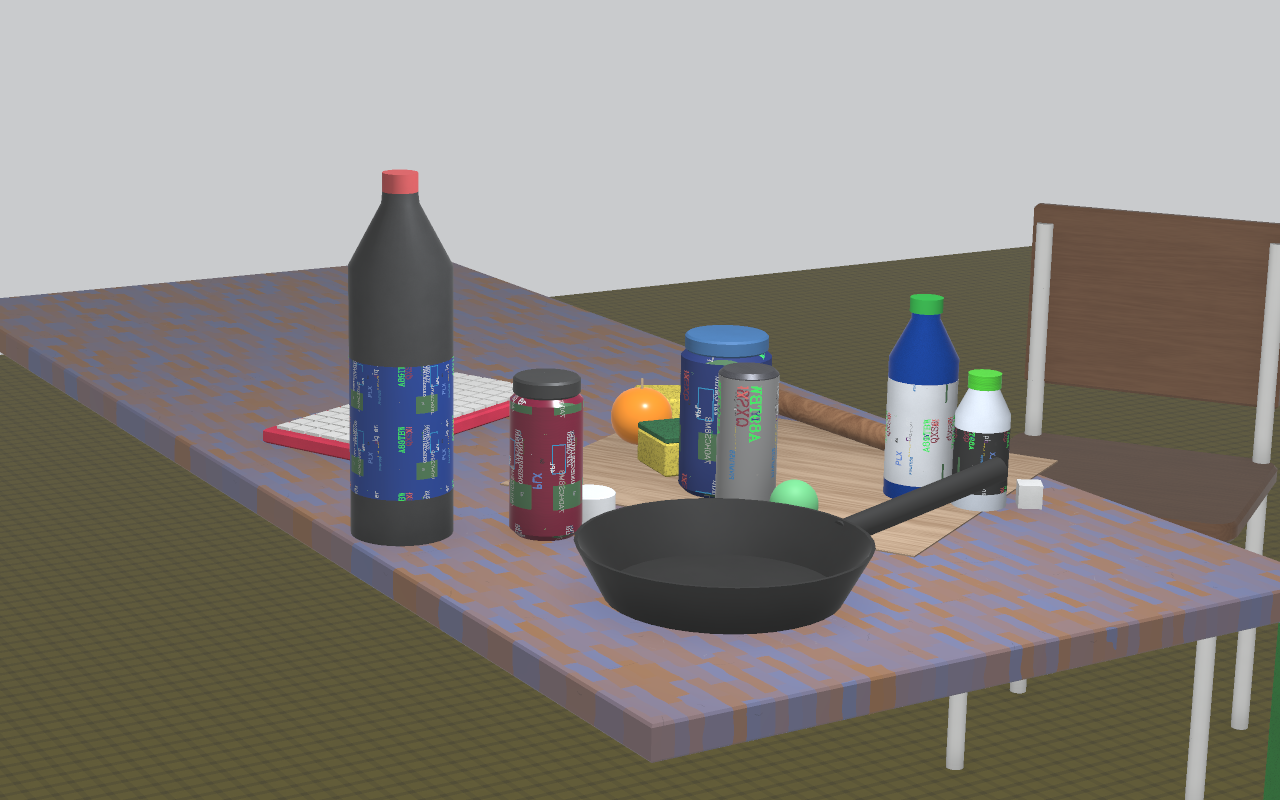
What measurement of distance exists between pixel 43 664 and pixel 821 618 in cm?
268.4

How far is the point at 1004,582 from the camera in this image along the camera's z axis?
2009 mm

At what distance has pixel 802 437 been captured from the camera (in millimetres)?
2441

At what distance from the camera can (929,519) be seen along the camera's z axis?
2174 millimetres

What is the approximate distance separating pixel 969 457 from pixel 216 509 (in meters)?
3.27

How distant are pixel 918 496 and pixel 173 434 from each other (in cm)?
78.2

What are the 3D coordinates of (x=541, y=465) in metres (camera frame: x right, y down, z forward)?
(-0.083, 0.055, 2.074)

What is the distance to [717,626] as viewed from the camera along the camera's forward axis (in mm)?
1868

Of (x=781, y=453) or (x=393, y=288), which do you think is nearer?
(x=393, y=288)

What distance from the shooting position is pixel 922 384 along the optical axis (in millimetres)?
2198

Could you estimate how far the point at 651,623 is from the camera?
1.89 meters

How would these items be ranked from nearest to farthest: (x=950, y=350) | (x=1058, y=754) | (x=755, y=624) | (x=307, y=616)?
(x=755, y=624), (x=950, y=350), (x=1058, y=754), (x=307, y=616)

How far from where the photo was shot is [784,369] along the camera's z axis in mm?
6582

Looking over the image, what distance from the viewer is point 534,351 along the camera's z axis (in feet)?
9.17

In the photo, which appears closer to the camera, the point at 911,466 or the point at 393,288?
the point at 393,288

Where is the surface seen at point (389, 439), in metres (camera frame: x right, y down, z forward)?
(-0.209, 0.033, 2.052)

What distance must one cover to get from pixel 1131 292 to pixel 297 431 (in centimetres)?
201.7
